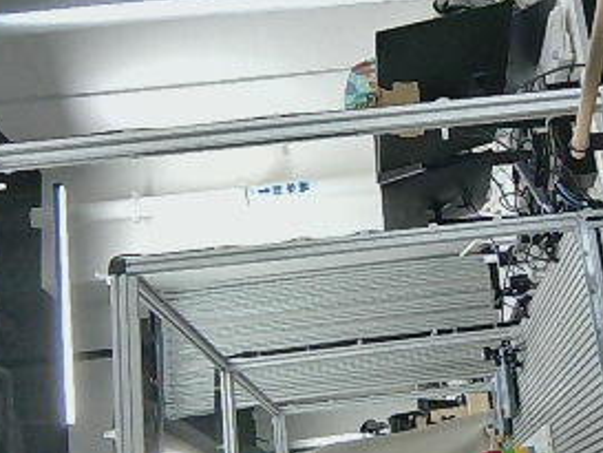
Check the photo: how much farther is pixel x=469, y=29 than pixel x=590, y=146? Approx. 1.35 metres
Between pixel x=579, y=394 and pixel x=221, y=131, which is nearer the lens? Pixel x=221, y=131
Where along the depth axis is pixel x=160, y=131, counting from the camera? Approx. 1.49 metres
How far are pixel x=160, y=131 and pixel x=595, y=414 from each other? Approx. 1.12 metres
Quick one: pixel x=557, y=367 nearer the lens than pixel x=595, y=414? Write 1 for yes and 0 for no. 0
